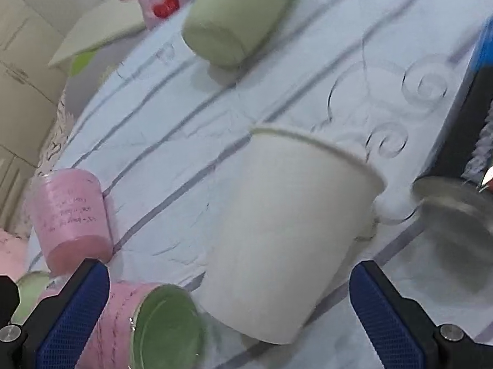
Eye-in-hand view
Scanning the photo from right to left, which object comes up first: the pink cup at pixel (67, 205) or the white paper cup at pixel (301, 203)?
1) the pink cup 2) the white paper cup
2
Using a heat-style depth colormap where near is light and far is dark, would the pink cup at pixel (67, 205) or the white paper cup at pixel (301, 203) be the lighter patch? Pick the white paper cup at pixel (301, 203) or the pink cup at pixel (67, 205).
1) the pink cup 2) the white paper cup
2
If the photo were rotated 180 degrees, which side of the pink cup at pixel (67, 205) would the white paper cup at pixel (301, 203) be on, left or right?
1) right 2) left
2
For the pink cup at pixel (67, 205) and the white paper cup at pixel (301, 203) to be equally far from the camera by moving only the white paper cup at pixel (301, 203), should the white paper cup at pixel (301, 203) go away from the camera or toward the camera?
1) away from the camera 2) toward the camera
1
